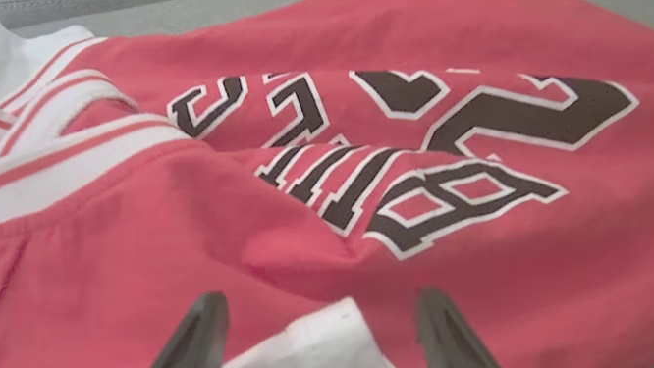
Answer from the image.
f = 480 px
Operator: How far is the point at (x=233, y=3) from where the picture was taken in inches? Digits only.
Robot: 13.2
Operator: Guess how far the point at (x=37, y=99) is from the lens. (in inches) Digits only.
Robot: 6.2
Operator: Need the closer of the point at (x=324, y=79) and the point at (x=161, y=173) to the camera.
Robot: point at (x=161, y=173)
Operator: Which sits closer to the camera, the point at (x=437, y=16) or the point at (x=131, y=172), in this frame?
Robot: point at (x=131, y=172)
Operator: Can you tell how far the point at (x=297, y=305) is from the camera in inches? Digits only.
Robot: 5.0
